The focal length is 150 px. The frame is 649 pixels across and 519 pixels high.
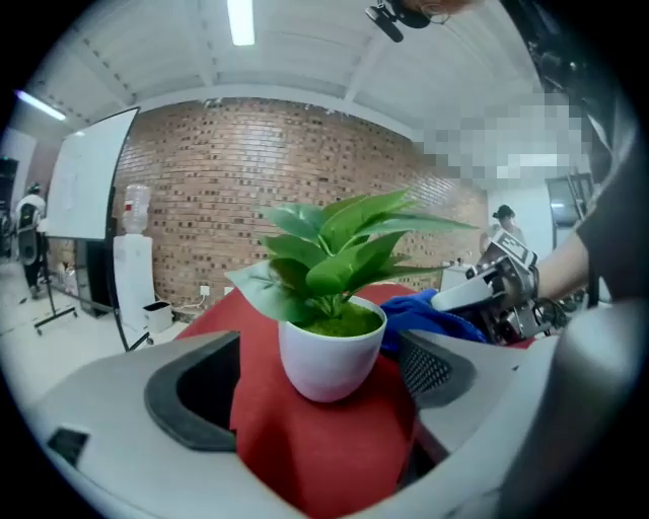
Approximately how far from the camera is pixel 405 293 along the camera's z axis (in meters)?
0.607
